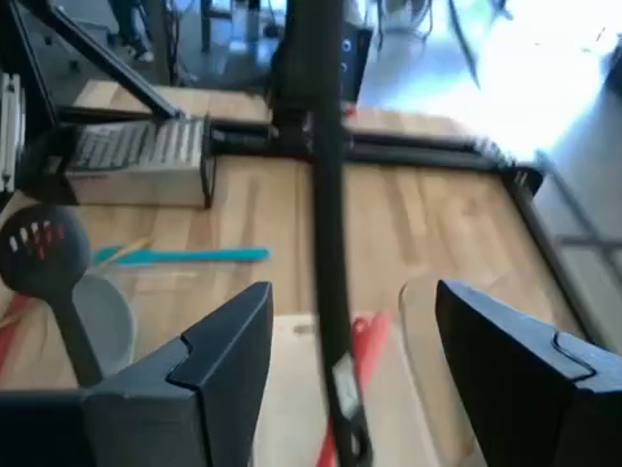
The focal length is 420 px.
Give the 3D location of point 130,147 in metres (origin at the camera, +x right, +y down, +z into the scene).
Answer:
(-0.239, -0.114, 0.562)

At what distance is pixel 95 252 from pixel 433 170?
52.5cm

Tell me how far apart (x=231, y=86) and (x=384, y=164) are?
5.912 ft

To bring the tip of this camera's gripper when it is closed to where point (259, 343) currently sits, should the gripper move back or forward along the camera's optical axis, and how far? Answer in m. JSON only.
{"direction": "back", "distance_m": 0.021}

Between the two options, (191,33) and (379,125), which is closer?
(379,125)

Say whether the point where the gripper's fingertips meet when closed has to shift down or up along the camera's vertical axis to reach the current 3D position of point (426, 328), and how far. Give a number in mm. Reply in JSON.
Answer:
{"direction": "down", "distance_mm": 95}

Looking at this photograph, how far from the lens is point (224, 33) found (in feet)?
8.971

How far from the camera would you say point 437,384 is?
44.9 centimetres

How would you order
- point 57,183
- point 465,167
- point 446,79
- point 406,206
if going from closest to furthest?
point 57,183
point 406,206
point 465,167
point 446,79

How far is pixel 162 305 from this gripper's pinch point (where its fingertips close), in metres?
0.414

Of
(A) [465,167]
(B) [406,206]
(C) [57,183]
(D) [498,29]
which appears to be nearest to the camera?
(C) [57,183]

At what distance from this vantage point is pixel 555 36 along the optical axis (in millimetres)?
3787

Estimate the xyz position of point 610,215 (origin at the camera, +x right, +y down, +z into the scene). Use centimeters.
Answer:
(152.7, -8.9, 208.0)

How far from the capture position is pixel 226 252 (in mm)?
533

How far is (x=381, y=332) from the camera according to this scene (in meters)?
0.387

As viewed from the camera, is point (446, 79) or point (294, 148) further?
point (446, 79)

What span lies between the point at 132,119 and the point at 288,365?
45.5 cm

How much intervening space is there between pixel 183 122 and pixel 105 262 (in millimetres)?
222

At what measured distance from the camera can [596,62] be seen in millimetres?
3456

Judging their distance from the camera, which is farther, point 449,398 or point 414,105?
point 414,105

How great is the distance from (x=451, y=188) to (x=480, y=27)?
377.8 cm

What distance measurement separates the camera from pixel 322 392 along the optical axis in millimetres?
427

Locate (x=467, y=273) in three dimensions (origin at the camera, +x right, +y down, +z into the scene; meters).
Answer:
(0.210, 0.053, 0.561)

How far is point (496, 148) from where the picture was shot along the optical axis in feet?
2.424

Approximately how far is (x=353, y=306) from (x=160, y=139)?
33.9 centimetres

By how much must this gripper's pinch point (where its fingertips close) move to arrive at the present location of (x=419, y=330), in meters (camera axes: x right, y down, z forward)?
(0.114, 0.096, 0.384)

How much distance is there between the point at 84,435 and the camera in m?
0.035
